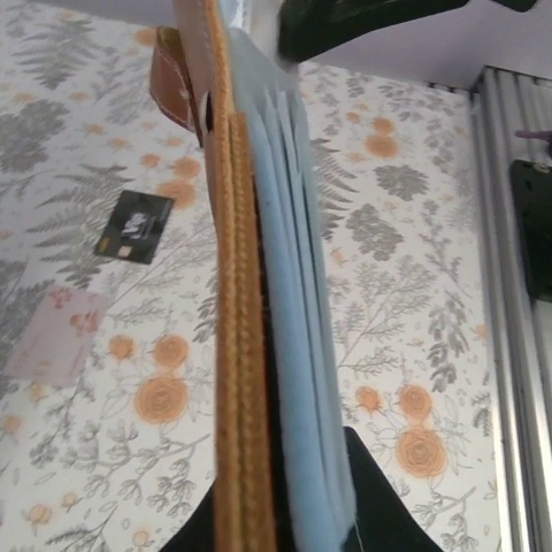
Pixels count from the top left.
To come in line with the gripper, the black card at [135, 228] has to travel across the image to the right.
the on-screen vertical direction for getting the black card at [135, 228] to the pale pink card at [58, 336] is down
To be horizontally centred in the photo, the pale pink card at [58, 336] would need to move right.
